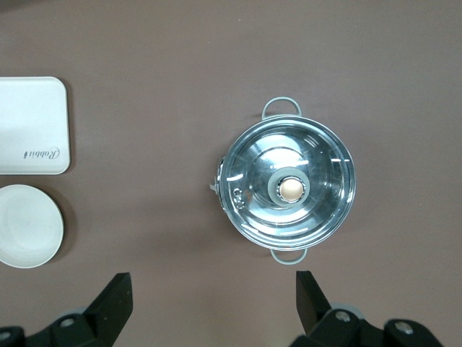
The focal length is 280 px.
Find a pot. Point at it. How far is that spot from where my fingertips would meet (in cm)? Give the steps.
Where the fingertips would meet: at (214, 276), depth ≈ 16.4 cm
Pot: at (289, 189), depth ≈ 44.8 cm
Forward = object depth - fingertip depth = 44.8 - 16.4 = 28.4 cm
Right of the fingertips ≈ 10.1 cm
Down from the fingertips ≈ -3.6 cm
Distance = √(forward² + right² + down²) = √(28.4² + 10.1² + (-3.6)²) = 30.4 cm
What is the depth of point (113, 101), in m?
0.63
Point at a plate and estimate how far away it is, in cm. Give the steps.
Pixel: (27, 225)
Opposite edges: (32, 186), (32, 267)
Size in the image = 267 - 186 = 81 px
Real size ≈ 19.3 cm
Distance from the camera = focal length · real size / size in the image = 280 · 19.3 / 81 = 66.7 cm
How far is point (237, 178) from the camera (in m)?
0.55
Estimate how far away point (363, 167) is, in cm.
61.8
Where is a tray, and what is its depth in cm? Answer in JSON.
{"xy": [33, 123], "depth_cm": 63.8}
